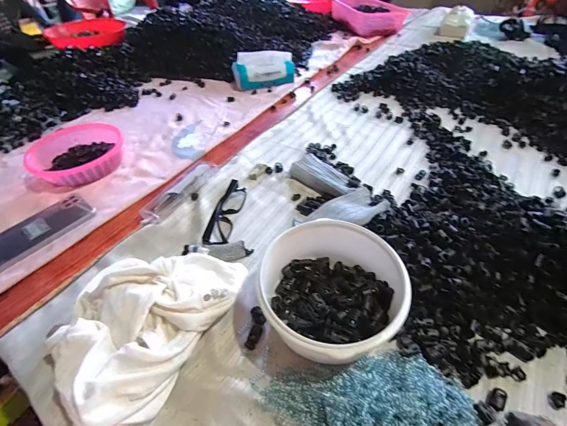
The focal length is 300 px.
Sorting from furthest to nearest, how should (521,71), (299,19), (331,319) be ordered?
(299,19) > (521,71) > (331,319)

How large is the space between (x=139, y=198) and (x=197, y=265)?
22.9 cm

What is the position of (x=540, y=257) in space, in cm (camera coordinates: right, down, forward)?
(30.9, 5.3, 36.6)

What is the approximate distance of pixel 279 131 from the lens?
691 millimetres

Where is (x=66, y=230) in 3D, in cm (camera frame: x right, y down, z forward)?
(-35.4, 2.9, 49.5)

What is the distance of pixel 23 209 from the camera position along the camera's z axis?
56.1 cm

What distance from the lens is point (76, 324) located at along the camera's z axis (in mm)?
320

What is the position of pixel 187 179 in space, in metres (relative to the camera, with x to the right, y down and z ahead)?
(-0.171, -0.060, 0.542)

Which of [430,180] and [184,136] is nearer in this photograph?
[430,180]

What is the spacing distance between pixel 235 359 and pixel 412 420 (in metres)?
0.187

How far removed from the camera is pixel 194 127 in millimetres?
722

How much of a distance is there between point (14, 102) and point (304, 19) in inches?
38.45

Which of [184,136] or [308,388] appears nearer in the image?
[308,388]

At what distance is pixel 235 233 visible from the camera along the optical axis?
1.567 feet

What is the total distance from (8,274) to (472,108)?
36.73 inches

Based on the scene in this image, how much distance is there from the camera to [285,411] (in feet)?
1.006

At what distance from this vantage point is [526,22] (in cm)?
99.7

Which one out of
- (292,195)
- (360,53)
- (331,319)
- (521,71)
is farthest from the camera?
(360,53)

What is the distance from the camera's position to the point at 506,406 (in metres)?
0.304

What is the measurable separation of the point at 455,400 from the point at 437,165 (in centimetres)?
39.7

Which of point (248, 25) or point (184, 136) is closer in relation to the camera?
point (184, 136)

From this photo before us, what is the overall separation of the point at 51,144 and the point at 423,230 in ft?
2.366

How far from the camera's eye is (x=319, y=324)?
340 mm
